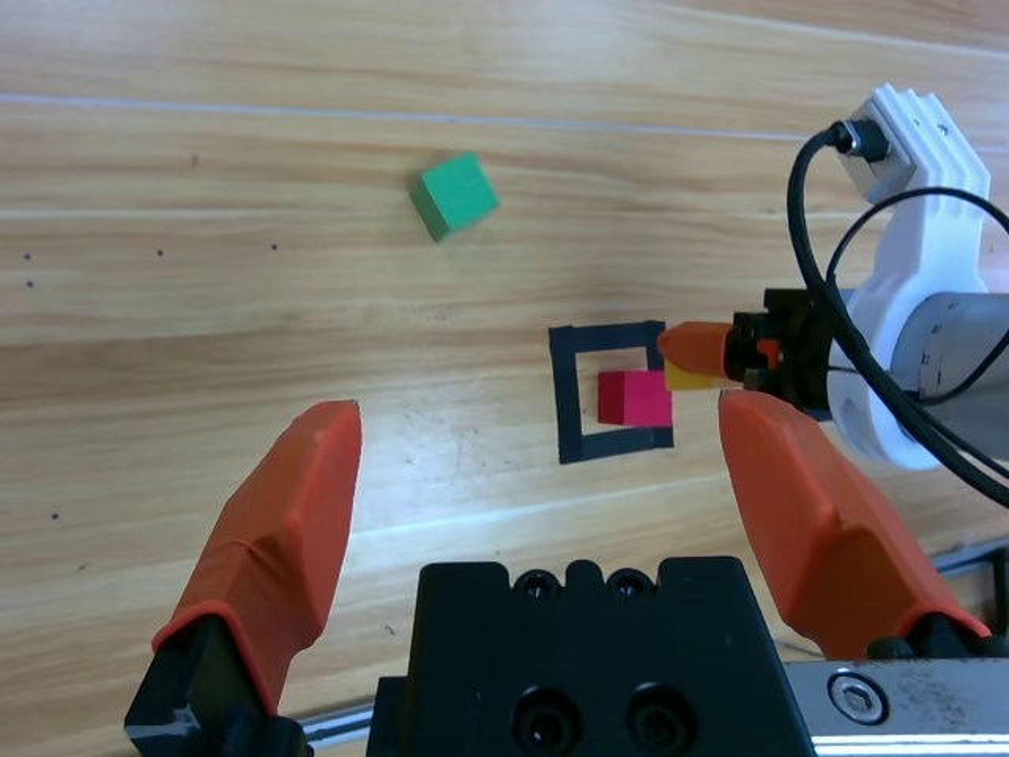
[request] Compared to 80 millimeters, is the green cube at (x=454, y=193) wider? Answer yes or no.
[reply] no
